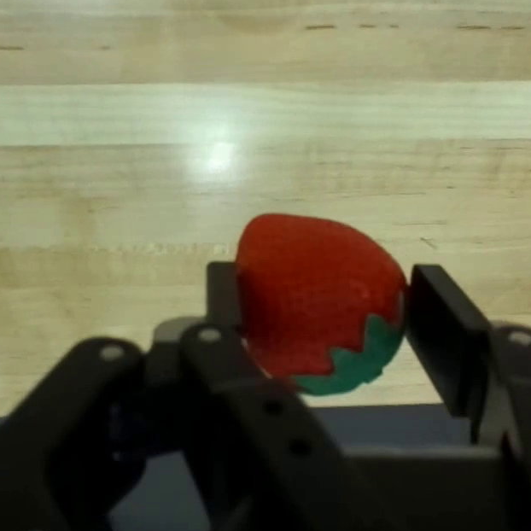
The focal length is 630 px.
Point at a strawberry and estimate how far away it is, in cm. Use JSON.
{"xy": [322, 283], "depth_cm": 14.7}
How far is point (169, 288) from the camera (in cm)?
31.1
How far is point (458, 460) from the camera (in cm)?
9.3
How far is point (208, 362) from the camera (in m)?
0.114
